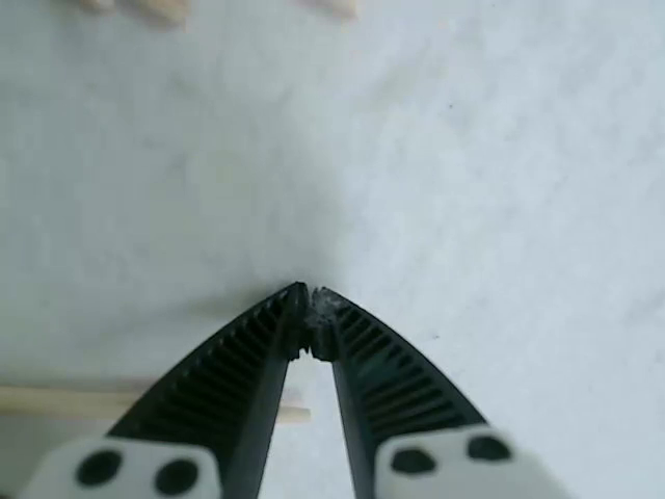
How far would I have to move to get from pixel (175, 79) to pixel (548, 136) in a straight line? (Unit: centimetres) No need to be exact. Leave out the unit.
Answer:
11
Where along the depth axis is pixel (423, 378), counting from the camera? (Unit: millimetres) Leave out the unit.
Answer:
95
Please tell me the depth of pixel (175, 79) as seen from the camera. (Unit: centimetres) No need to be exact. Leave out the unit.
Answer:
12
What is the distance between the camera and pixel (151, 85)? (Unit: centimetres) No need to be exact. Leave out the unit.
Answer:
12
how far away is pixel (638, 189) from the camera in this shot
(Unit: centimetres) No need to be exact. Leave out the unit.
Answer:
16
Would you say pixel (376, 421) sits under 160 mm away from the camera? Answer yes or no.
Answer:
yes
